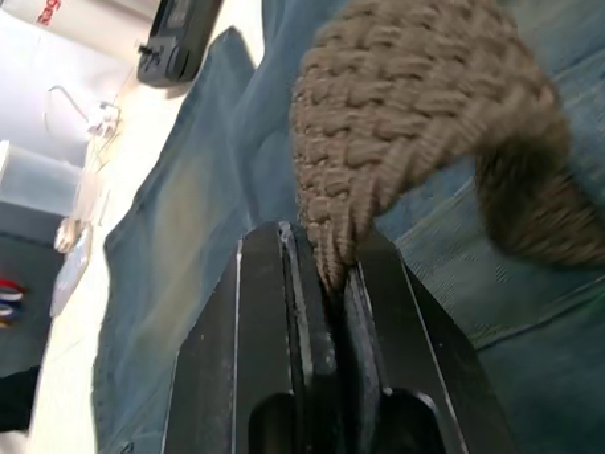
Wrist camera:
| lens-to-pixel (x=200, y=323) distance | 6 centimetres |
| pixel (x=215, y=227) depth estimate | 32 centimetres |
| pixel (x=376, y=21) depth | 7 centimetres |
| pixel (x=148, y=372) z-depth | 36 centimetres |
